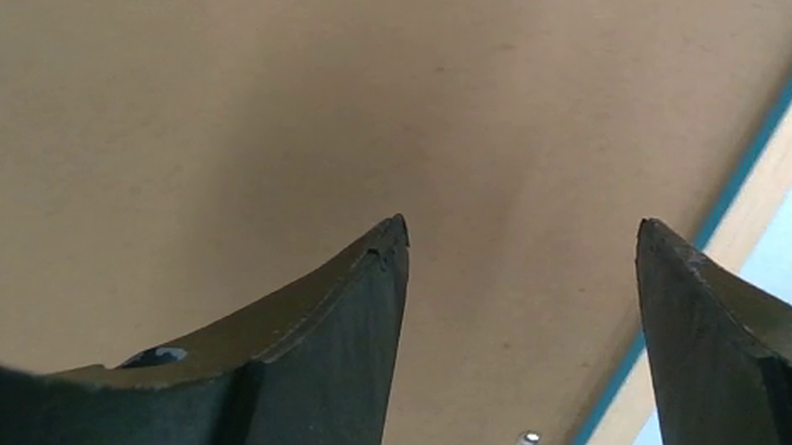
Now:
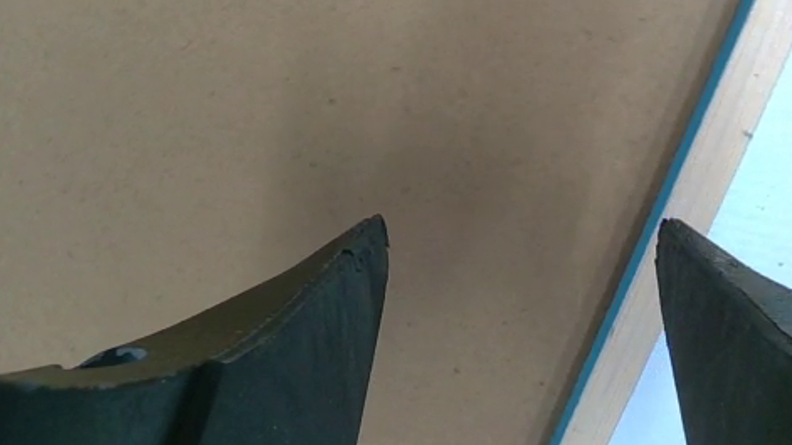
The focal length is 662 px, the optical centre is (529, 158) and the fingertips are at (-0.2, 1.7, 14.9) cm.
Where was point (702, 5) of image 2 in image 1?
[785, 28]
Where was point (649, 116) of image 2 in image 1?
[723, 121]
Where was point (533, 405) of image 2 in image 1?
[574, 385]
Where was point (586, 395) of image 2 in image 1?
[630, 377]
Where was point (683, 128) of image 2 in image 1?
[754, 135]
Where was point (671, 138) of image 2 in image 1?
[741, 143]
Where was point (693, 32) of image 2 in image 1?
[774, 50]
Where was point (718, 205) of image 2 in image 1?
[777, 207]
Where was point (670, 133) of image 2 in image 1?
[740, 138]
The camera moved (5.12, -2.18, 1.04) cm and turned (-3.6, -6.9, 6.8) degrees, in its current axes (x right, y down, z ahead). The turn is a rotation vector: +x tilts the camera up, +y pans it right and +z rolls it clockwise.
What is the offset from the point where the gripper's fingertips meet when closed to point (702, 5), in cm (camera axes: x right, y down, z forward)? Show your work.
Same point in image 1: (785, 28)
Lens distortion: small
Corrected for the turn = (785, 28) rotated by (3.6, 6.9, -6.8) degrees = (865, -61)
Shift in x = 865 − 702 = 163 px
Pixels from centre = 865 − 529 = 336 px
Depth = (focal length × move right − pixels from centre × move ahead) ÷ shift = (662 × 5.12 − 336 × 1.04) ÷ 163 = (3389.44 − 349.44) ÷ 163 = 3040 ÷ 163 = 18.7 cm
Right of the camera = (x − centre x) × depth ÷ focal length = (702 − 529) × 18.7 ÷ 662 = 4.9 cm
Down from the camera = (y − centre y) × depth ÷ focal length = (5 − 158) × 18.7 ÷ 662 = -4.3 cm
From the fingertips = (right, down, depth) − fingertips = (4.9, -4.3, 18.7) − (-0.2, 1.7, 14.9) = (5.1, -6.0, 3.8) cm
Would closing now pinch that exact spot? no
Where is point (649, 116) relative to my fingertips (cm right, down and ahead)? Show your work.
Same point in image 1: (723, 121)
Lens distortion: small
Corrected for the turn = (723, 121) rotated by (3.6, 6.9, -6.8) degrees = (806, 48)
Shift in x = 806 − 649 = 157 px
Pixels from centre = 806 − 529 = 277 px
Depth = (focal length × move right − pixels from centre × move ahead) ÷ shift = (662 × 5.12 − 277 × 1.04) ÷ 157 = (3389.44 − 288.08) ÷ 157 = 3101.36 ÷ 157 = 19.8 cm
Right of the camera = (x − centre x) × depth ÷ focal length = (649 − 529) × 19.8 ÷ 662 = 3.6 cm
Down from the camera = (y − centre y) × depth ÷ focal length = (116 − 158) × 19.8 ÷ 662 = -1.3 cm
From the fingertips = (right, down, depth) − fingertips = (3.6, -1.3, 19.8) − (-0.2, 1.7, 14.9) = (3.8, -3.0, 4.9) cm
Would closing now pinch that exact spot? no
